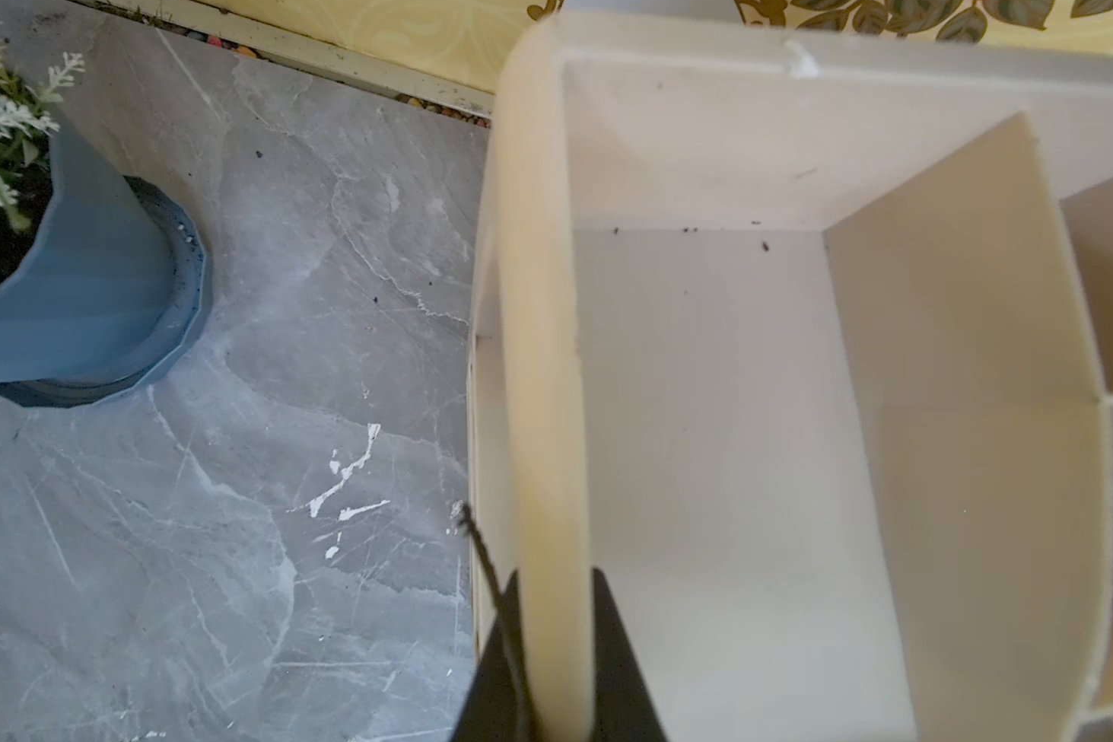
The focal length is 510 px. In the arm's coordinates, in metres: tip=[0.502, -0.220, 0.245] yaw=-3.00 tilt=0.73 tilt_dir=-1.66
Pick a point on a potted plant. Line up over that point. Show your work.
Potted plant: pixel (14, 271)
Where the gripper would land: (548, 599)
Gap right in the image ≈ -0.185 m
Gap up in the image ≈ 0.088 m
Image right, in the arm's axes = (cos(yaw), sin(yaw)) = (cos(-3.00), sin(-3.00)) = (-0.990, -0.141)
Image up, in the arm's axes = (-sin(yaw), cos(yaw)) = (0.141, -0.990)
Move = gap right * image right + gap up * image up = -0.185 * (-0.990, -0.141) + 0.088 * (0.141, -0.990) = (0.196, -0.061) m
Goal = tip + move = (0.502, -0.220) + (0.196, -0.061) = (0.698, -0.281) m
Distance to move = sqrt(0.196^2 + (-0.061)^2) = 0.205 m
Lined up before the move (within 0.02 m)? 0.205 >= 0.02, so no
